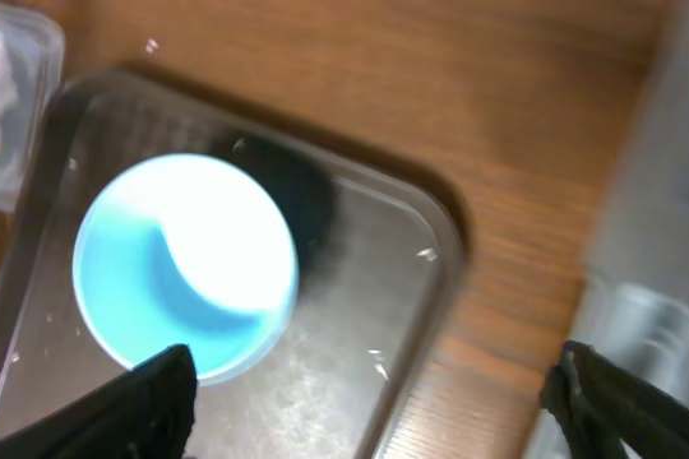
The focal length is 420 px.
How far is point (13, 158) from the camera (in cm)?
29.4
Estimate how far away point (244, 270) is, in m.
0.262
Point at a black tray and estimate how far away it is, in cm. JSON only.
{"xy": [313, 406], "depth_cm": 26.5}
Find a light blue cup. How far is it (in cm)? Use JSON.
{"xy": [185, 259], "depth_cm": 26.8}
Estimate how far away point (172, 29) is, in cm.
28.1
